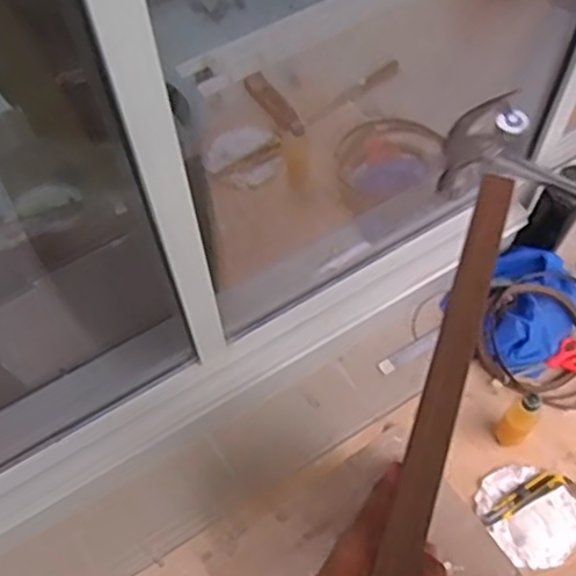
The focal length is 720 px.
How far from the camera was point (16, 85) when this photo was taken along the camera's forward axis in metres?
1.724

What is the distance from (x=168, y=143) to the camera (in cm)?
78.3

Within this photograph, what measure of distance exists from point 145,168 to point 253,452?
0.685 metres

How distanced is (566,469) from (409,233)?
572 millimetres

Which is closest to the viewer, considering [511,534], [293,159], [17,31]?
[511,534]

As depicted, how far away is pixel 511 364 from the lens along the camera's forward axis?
1.378m

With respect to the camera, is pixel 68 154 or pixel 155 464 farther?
pixel 68 154

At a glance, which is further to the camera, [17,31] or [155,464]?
[17,31]

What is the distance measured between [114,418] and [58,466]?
0.122 meters

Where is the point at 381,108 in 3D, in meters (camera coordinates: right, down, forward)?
(0.228, -0.437, 1.769)

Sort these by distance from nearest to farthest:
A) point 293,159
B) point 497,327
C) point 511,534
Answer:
point 511,534
point 497,327
point 293,159

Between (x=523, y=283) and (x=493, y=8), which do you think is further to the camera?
(x=493, y=8)

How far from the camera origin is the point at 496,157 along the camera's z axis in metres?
0.563

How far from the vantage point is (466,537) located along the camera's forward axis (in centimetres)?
96.2

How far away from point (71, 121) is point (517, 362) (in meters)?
1.169

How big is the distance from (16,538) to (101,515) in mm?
141

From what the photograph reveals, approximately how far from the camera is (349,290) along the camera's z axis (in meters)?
1.248

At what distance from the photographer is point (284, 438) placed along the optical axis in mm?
1352

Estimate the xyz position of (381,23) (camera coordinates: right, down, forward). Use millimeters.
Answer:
(227, -640, 1767)

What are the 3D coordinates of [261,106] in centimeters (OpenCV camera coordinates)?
(-6.4, -43.6, 173.4)

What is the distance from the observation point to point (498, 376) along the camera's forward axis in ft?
4.512

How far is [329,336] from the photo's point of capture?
1245mm

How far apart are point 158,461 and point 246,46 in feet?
3.271
